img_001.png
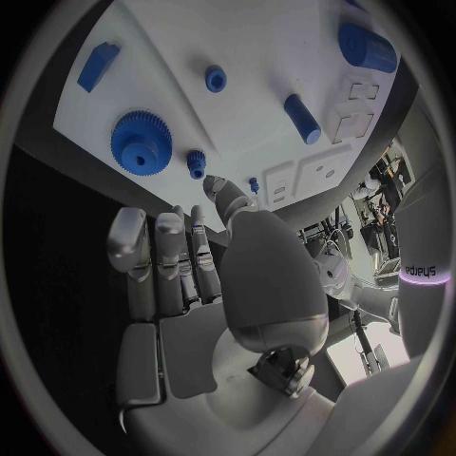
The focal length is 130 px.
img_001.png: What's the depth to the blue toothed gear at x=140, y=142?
3.3 inches.

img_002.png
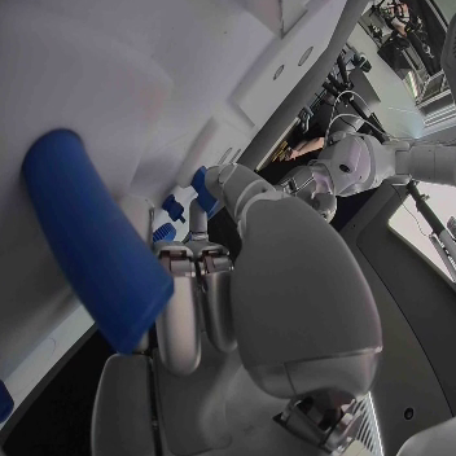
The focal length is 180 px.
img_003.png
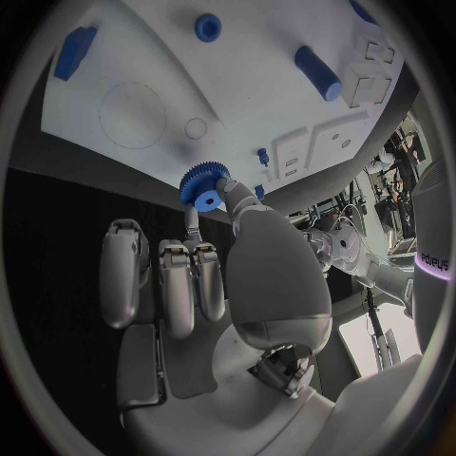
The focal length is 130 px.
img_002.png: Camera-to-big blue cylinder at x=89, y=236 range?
1.0 inches.

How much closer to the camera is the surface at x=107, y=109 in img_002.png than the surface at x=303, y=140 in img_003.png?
4.4 inches.

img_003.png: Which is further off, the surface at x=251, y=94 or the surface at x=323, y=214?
The surface at x=323, y=214.

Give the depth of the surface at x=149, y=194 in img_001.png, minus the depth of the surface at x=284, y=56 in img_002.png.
2.5 inches.

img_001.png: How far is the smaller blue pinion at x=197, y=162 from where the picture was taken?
5.0 inches.

